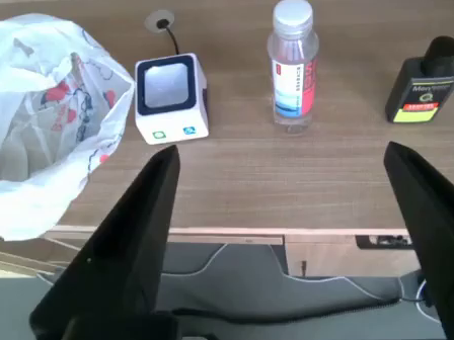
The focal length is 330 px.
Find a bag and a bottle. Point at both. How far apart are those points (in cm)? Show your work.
Bag: pixel (33, 92), depth: about 56.5 cm
Bottle: pixel (292, 45), depth: about 33.9 cm
Offset in the image plane: about 42.3 cm
Depth offset = 56.5 - 33.9 = 22.6 cm
Distance = sqrt(offset in the image plane^2 + depth offset^2) = sqrt(42.3^2 + 22.6^2) = 48.0 cm
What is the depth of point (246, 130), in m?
0.51
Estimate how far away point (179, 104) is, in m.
0.45
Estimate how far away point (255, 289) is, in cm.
107.0
